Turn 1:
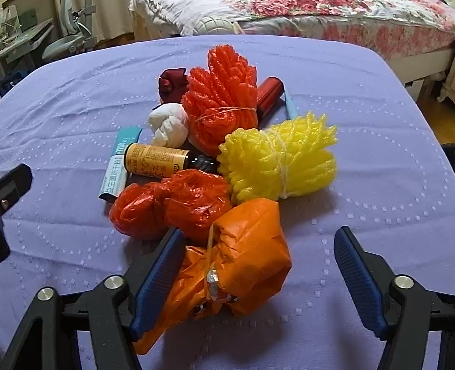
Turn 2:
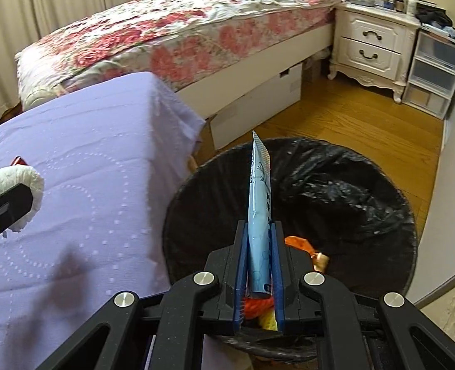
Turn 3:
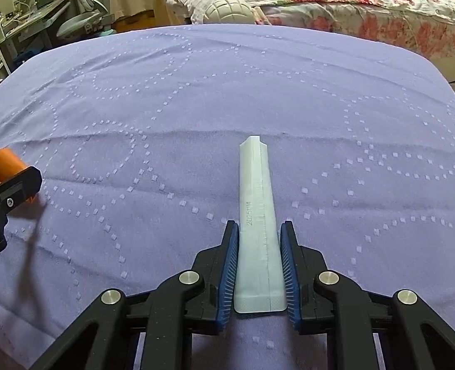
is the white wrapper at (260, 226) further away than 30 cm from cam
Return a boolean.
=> false
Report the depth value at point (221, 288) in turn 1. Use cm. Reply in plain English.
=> The z-distance from the camera to point (221, 288) in turn 1 is 9.3 cm.
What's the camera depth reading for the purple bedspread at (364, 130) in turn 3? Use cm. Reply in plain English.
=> The image puts the purple bedspread at (364, 130) in turn 3 at a depth of 16.4 cm.
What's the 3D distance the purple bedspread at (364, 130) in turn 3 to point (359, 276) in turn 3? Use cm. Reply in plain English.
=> Measured in 3D, the distance from the purple bedspread at (364, 130) in turn 3 to point (359, 276) in turn 3 is 10.7 cm.
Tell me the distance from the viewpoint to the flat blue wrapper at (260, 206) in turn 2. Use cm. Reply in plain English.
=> The distance between the lens and the flat blue wrapper at (260, 206) in turn 2 is 11.9 cm.
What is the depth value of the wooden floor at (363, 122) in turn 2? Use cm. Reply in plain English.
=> Relative to the camera, the wooden floor at (363, 122) in turn 2 sits at a depth of 123.0 cm.
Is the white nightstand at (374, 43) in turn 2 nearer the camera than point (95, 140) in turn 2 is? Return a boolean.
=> false
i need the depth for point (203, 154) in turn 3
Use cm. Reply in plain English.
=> Looking through the camera, point (203, 154) in turn 3 is about 16.7 cm away.
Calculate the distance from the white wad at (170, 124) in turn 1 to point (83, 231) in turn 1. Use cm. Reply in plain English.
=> A string stretched from the white wad at (170, 124) in turn 1 to point (83, 231) in turn 1 would measure 10.6 cm.
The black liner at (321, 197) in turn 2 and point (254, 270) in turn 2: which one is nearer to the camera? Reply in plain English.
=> Of the two, the black liner at (321, 197) in turn 2 and point (254, 270) in turn 2, the one nearest the camera is point (254, 270) in turn 2.
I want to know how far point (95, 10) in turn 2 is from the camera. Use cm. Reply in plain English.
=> Looking through the camera, point (95, 10) in turn 2 is about 210.8 cm away.
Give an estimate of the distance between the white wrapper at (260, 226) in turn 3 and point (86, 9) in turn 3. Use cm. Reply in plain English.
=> Straight-line distance, the white wrapper at (260, 226) in turn 3 to point (86, 9) in turn 3: 220.8 cm.
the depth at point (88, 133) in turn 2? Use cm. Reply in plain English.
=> The camera sees point (88, 133) in turn 2 at a depth of 28.0 cm.
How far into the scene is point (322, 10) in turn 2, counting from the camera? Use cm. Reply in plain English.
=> The distance from the camera to point (322, 10) in turn 2 is 113.8 cm.
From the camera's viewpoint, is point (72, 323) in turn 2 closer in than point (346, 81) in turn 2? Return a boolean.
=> true
